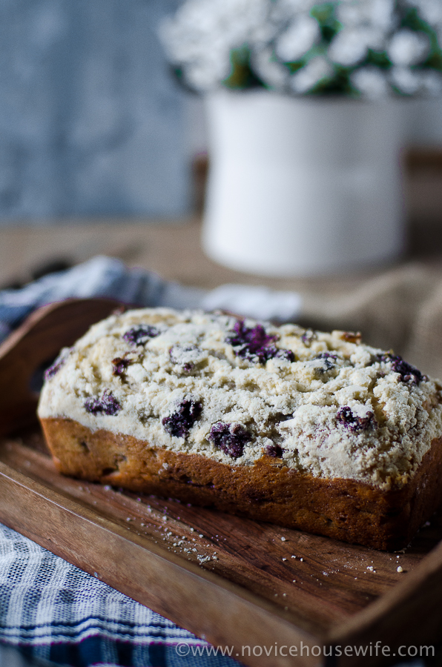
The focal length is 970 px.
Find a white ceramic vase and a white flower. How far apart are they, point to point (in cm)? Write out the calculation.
White ceramic vase: pixel (302, 184), depth ~ 70.7 cm
White flower: pixel (297, 38), depth ~ 64.2 cm
Difference across the image ~ 8.7 cm
Depth difference = 70.7 - 64.2 = 6.5 cm
Distance = sqrt(difference across the image**2 + depth difference**2) = sqrt(8.7**2 + 6.5**2) = 10.9 cm
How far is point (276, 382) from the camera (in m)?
0.45
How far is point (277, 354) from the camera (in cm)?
46.7
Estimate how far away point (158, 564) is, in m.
0.41
